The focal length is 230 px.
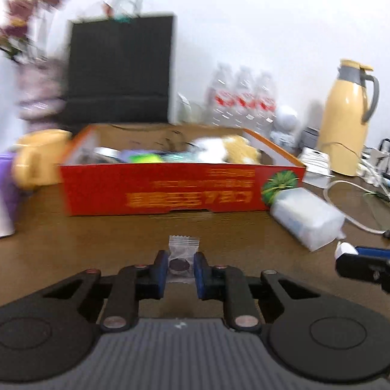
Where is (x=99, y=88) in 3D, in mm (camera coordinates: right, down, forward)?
(-209, -241, 432)

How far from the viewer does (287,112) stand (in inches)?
22.64

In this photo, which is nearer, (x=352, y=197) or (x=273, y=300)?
(x=273, y=300)

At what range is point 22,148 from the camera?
278mm

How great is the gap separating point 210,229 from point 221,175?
65 millimetres

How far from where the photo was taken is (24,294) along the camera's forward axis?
145mm

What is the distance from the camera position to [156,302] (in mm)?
169

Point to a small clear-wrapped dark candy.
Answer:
(179, 261)

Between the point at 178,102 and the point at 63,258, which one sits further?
the point at 178,102

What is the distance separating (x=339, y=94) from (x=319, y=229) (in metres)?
0.44

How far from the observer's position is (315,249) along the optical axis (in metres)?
0.24

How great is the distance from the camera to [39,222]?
0.24 metres

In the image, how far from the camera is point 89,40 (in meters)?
0.38

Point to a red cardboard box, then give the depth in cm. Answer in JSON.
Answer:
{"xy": [183, 192], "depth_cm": 27.0}

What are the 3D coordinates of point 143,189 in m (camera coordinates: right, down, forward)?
(-0.059, -0.007, 0.256)

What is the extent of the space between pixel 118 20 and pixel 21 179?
1.294ft

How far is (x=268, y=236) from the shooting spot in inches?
10.33

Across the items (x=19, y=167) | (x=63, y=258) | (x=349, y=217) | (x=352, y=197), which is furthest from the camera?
(x=352, y=197)

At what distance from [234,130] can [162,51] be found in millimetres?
238
